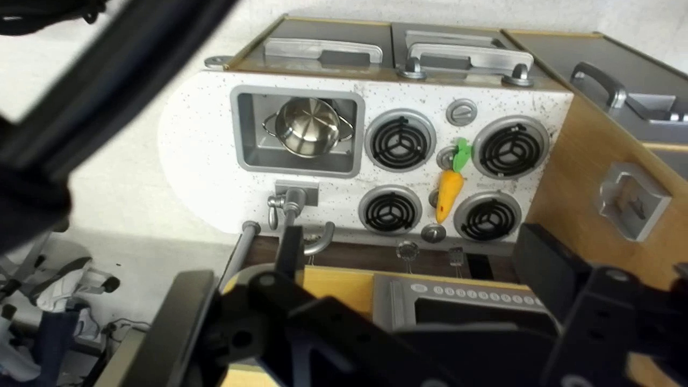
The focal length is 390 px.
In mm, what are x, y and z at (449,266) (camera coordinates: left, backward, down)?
(-225, -846, 155)

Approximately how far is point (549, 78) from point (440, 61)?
0.631 feet

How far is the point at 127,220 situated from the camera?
170.5 centimetres

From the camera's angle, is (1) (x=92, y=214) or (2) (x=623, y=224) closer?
(2) (x=623, y=224)

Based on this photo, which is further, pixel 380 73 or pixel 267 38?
pixel 267 38

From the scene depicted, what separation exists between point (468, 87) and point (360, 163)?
0.246m

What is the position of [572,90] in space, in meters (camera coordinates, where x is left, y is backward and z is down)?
(-0.385, -0.665, -0.176)

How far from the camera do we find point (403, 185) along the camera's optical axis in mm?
814

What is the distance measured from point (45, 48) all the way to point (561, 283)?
5.420ft

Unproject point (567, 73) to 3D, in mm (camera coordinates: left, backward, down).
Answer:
(-421, -745, -228)

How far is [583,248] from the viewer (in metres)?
0.629

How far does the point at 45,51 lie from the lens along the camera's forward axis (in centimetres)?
130.1

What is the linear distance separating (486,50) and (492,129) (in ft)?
0.480

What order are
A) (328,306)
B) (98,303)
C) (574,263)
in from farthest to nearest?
(98,303)
(574,263)
(328,306)

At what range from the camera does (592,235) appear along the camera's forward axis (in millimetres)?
606

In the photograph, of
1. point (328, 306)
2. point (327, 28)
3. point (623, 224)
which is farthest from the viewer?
point (327, 28)

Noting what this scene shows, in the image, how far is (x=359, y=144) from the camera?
76.7 centimetres

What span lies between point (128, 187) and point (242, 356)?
67.90 inches

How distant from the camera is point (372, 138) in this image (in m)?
0.750

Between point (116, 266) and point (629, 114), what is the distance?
6.691 ft

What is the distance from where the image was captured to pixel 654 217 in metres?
0.475

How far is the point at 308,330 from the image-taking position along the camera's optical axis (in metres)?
0.090
